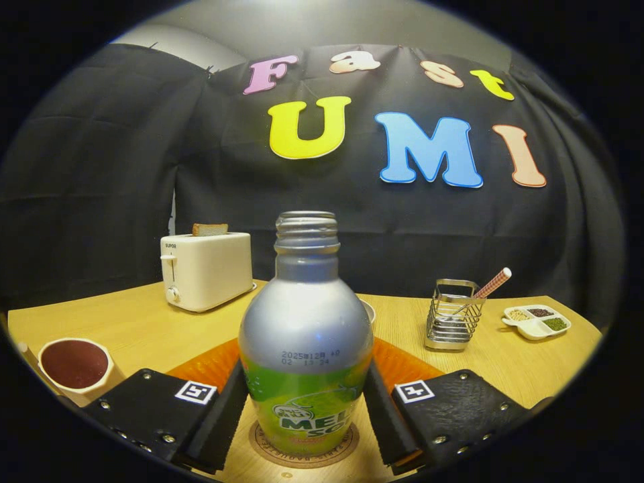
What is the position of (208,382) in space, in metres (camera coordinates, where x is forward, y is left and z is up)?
(0.071, 0.051, -0.074)

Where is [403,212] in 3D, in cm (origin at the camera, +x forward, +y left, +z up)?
(57.5, -22.6, 9.1)

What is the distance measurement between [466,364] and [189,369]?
0.30 metres

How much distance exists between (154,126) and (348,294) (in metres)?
1.18

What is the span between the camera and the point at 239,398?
0.08 meters

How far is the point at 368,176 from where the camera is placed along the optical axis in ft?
1.97

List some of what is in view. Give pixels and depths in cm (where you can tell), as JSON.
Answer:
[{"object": "wooden table", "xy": [136, 323], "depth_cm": 25.4}, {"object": "round brown coaster", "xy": [304, 461]}, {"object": "cream toaster", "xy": [205, 270], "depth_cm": 37.0}, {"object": "silver bottle", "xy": [305, 323], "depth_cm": 8.0}, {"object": "white cup", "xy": [74, 366]}, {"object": "divided dish", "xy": [537, 320]}]

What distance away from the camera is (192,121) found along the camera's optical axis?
82.1cm

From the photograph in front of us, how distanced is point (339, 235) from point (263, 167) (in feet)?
1.22

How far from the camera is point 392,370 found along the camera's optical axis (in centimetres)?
8.9

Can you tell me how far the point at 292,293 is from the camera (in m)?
0.09

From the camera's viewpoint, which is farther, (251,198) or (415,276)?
(251,198)

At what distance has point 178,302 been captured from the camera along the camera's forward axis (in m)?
0.35

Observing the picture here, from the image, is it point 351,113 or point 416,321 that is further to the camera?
point 351,113

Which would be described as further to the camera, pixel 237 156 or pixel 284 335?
pixel 237 156

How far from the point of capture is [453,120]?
20.22 inches

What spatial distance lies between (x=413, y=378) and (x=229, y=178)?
32.98 inches

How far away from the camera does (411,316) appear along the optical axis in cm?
38.2
